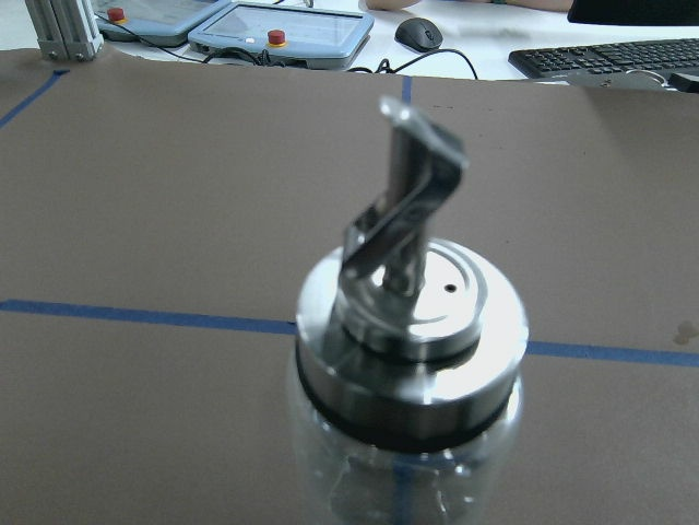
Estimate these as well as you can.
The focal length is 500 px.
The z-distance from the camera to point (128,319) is 0.32 meters.
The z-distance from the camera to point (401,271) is 0.10 meters.
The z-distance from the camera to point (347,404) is 0.10 meters.
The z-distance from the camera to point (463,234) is 0.39 meters.
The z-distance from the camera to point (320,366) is 0.10 meters.
